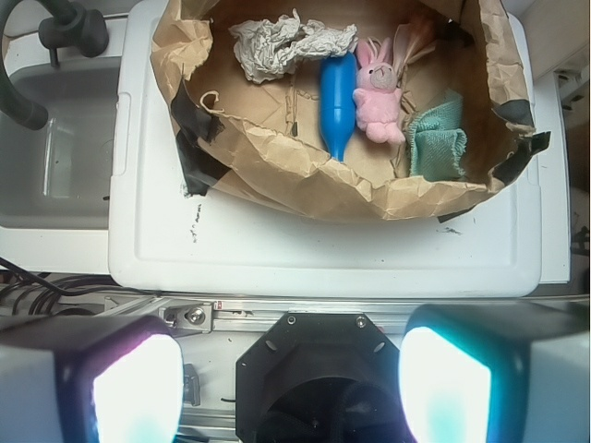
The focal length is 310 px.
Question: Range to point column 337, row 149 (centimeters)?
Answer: 27.3 centimeters

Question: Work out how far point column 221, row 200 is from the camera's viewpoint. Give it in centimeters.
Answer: 29.0 centimeters

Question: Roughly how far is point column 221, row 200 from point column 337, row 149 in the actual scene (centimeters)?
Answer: 11.8 centimeters

